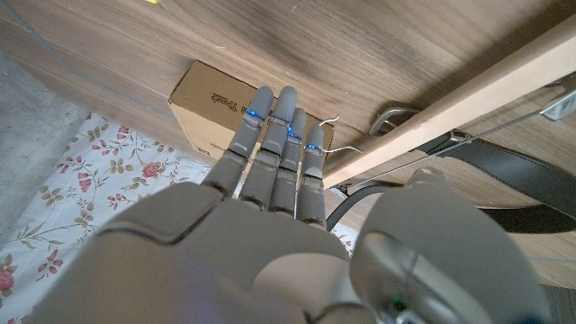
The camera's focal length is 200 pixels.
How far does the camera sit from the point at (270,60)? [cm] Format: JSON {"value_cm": 21.8}
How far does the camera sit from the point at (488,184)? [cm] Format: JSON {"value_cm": 26.3}
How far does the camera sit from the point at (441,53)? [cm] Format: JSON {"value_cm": 15.5}
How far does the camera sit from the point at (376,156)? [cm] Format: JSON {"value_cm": 24.5}
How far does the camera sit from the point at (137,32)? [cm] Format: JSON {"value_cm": 25.5}
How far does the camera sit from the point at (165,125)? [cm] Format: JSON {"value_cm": 51.2}
